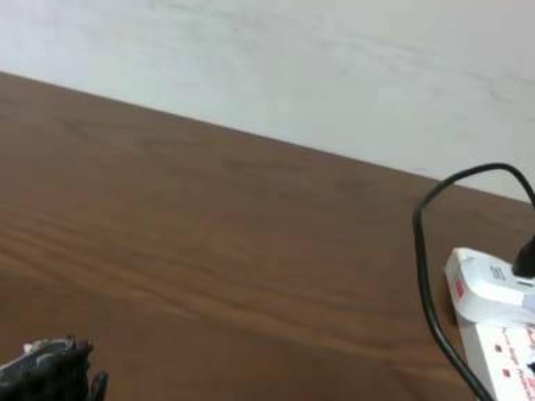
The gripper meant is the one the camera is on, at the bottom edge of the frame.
- Is the black plug at column 530, row 257 on the left or right of the gripper as seen in the photo?
= right
- In the approach direction, what's the distance between the fingertips and the black plug at column 530, row 257? Give it in cm. Number only.
= 22
- Advance the TCP 47 cm along its approach direction: would it remain short of the white adapter at column 502, row 302?
= No
- Sideways, where's the white adapter at column 502, row 302 compared to the fingertips? Give it in cm.
= right by 14
